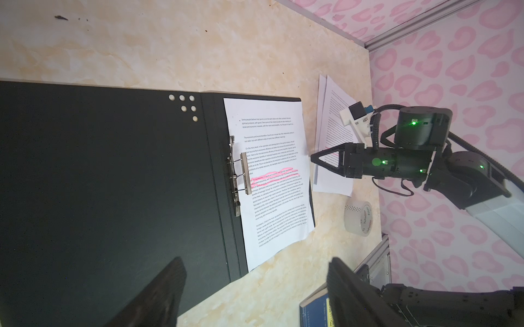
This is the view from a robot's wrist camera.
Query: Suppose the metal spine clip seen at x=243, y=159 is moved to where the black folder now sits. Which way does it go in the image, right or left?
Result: left
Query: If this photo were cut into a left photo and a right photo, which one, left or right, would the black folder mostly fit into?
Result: left
